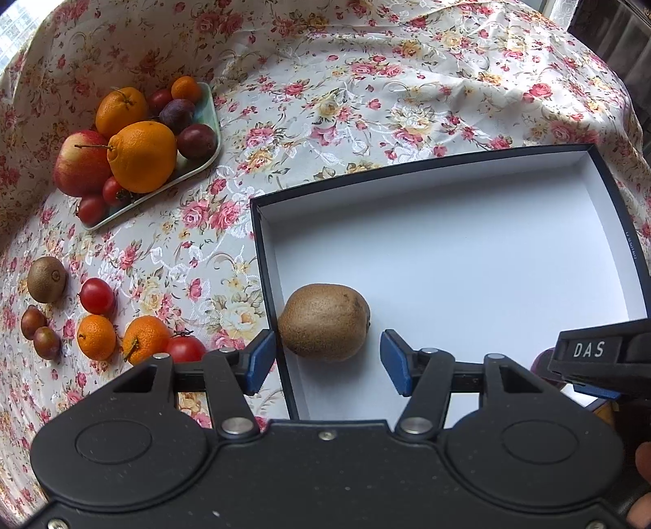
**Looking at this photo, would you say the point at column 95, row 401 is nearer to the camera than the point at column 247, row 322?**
Yep

